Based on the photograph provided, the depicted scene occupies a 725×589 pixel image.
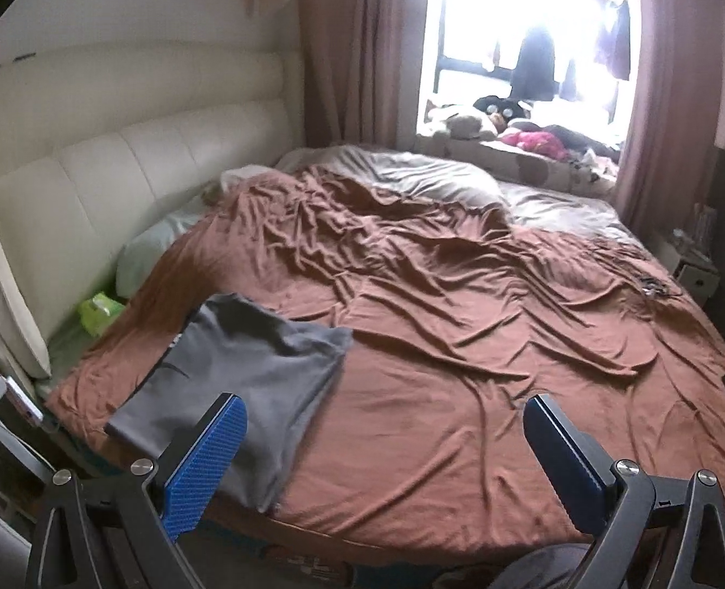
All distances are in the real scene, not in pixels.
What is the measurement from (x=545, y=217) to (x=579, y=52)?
142.5cm

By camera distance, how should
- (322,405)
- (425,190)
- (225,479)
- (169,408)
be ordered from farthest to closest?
(425,190) > (322,405) > (169,408) > (225,479)

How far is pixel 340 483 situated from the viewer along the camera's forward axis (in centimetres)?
36.8

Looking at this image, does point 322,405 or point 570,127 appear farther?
point 570,127

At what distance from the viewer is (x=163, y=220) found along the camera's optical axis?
2.518 feet

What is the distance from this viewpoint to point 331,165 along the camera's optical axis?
123.6cm

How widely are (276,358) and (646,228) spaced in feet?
6.55

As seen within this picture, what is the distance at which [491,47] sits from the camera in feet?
5.08

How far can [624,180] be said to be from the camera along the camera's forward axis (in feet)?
4.27

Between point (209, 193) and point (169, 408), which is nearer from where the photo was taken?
point (169, 408)

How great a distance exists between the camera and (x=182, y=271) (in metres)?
0.65

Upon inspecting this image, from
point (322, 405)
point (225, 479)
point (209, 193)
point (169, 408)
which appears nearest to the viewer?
point (225, 479)

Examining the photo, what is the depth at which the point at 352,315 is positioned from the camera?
652mm

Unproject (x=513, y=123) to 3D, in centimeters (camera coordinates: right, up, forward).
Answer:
(86.3, 99.6, 161.5)

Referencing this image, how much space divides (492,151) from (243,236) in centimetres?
137.5

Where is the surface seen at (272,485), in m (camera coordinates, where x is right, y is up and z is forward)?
(-0.099, -0.204, 0.308)

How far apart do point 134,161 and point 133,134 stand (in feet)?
0.28

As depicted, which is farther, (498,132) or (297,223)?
(498,132)

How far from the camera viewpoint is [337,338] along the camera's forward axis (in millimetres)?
531

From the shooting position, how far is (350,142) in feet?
5.31

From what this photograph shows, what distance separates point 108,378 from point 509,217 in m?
1.21

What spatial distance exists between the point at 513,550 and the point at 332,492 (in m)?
0.24

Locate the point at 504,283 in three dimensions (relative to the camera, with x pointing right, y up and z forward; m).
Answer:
(0.340, 0.026, 0.752)
